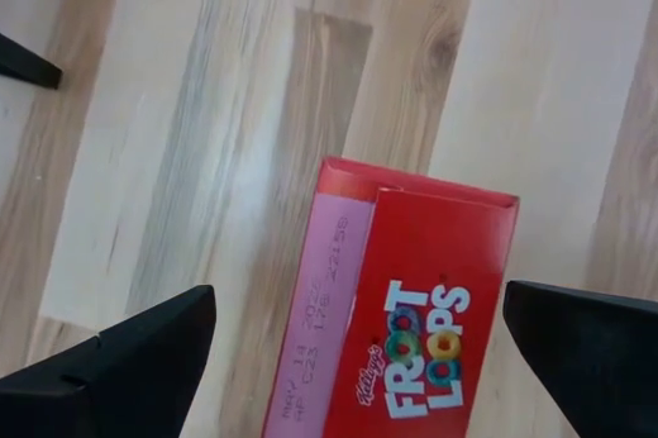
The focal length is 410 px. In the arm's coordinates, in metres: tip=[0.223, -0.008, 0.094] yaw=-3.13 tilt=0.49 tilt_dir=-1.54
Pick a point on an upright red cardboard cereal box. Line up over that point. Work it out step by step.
Upright red cardboard cereal box: pixel (400, 323)
Going straight down, the gripper lands at: (358, 304)
Error right in the picture ≈ 0.011 m
Error up in the picture ≈ -0.005 m
Picture right, in the arm's axes = (cos(yaw), sin(yaw)) = (cos(-3.13), sin(-3.13)) = (-1.000, -0.012)
Picture up, in the arm's axes = (-sin(yaw), cos(yaw)) = (0.012, -1.000)
Move = error right × picture right + error up × picture up = 0.011 × (-1.000, -0.012) + (-0.005) × (0.012, -1.000) = (-0.011, 0.005) m
Target = tip + move = (0.223, -0.008) + (-0.011, 0.005) = (0.212, -0.003) m
Length of the move = √((-0.011)² + 0.005²) = 0.012 m
Already lined up (within 0.02 m)? 0.012 < 0.02, so yes
